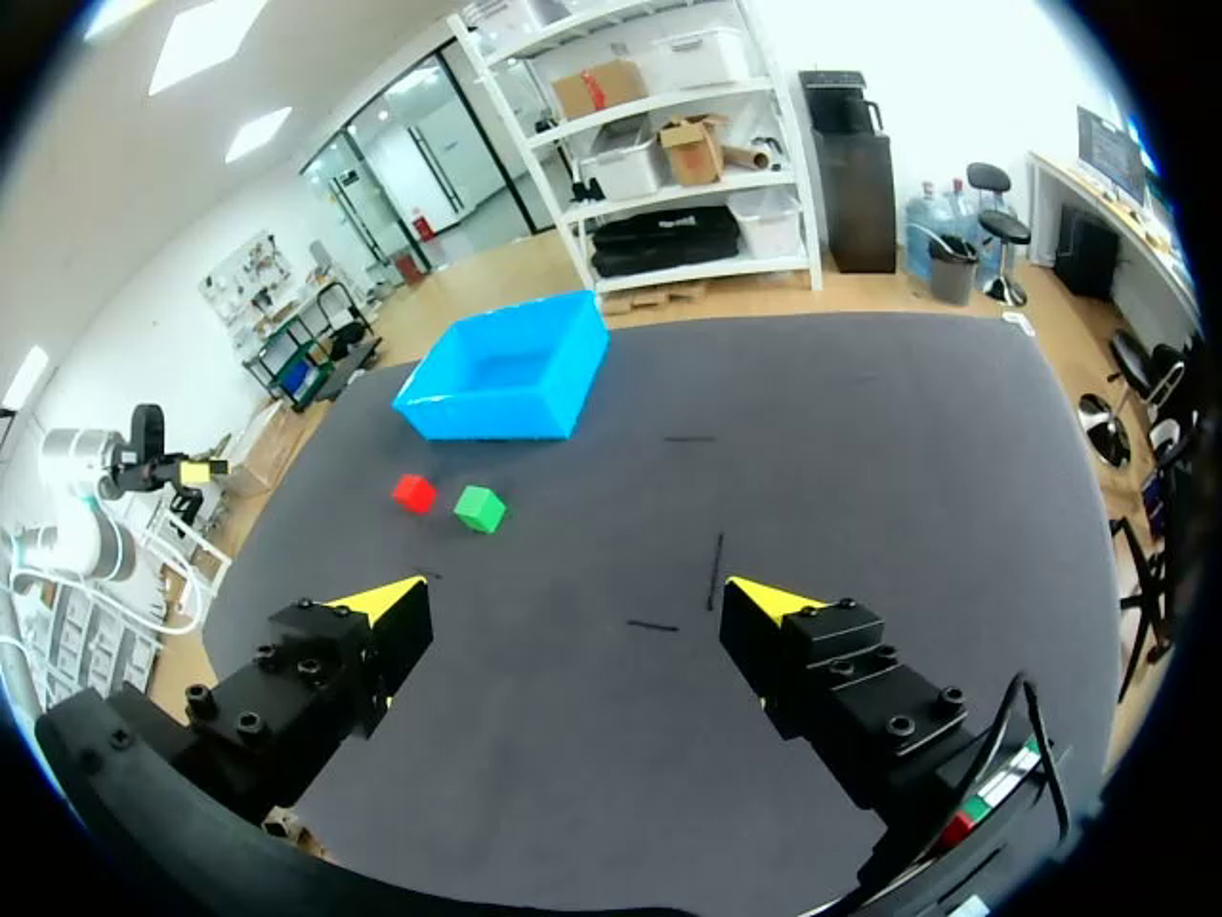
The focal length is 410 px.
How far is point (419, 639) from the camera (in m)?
0.099
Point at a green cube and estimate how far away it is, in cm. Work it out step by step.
Pixel: (480, 505)
Endpoints: (459, 498), (503, 520)
Span in pixels = √((503 - 459)² + (520 - 498)²) = 49 px
True span ≈ 4.6 cm
Distance = focal length × true span / span in pixels = 410 × 4.6 / 49 = 38.5 cm
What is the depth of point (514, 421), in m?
0.401
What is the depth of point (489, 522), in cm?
35.6
